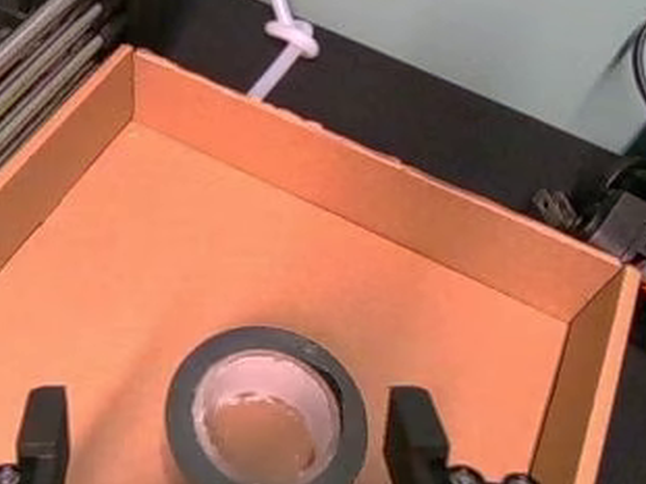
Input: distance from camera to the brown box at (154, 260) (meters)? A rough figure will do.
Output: 0.30m or so.
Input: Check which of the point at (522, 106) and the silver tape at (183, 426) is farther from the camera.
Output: The point at (522, 106) lies farther out.
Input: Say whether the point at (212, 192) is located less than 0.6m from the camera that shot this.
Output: yes
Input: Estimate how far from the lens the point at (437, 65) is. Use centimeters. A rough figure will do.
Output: It's 39cm away.
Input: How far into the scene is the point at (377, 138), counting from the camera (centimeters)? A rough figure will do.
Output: About 36cm from the camera.
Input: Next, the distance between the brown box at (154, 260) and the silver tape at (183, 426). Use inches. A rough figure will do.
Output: The distance is about 3in.
